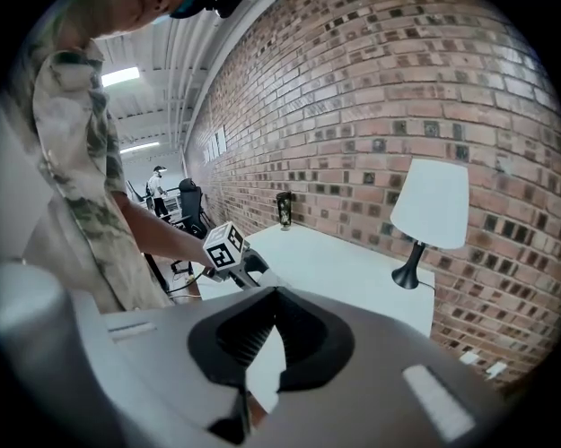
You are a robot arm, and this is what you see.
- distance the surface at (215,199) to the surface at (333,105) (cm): 223.5
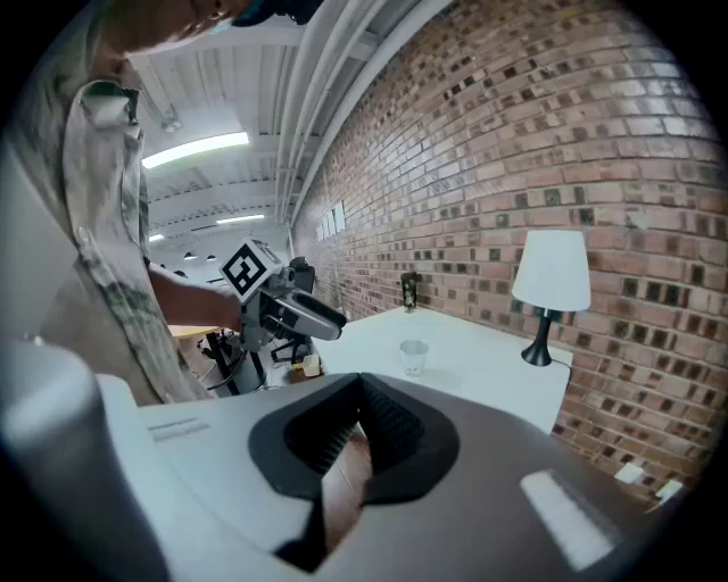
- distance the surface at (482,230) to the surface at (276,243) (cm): 495.0
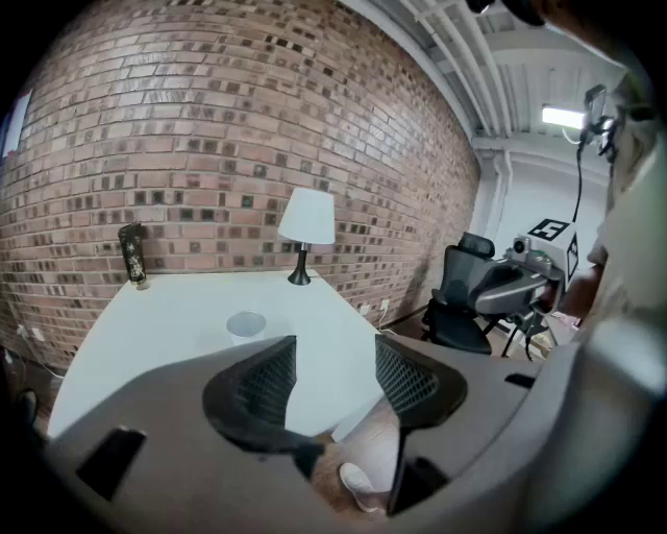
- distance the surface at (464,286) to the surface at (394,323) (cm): 84.4
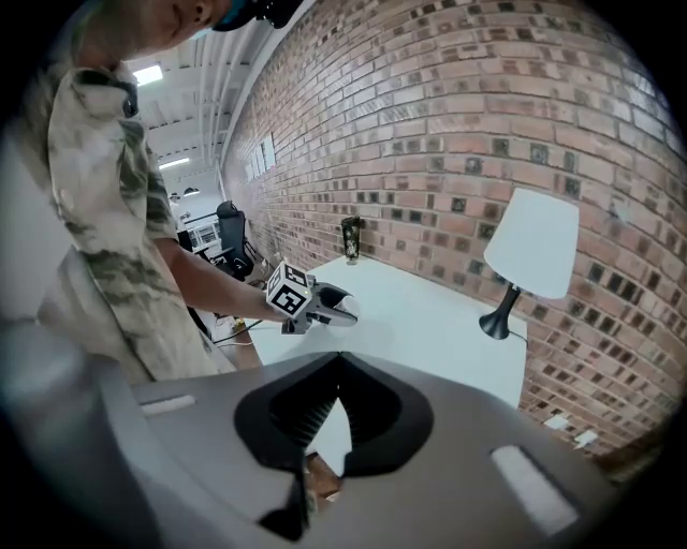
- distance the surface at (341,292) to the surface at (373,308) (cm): 13.8
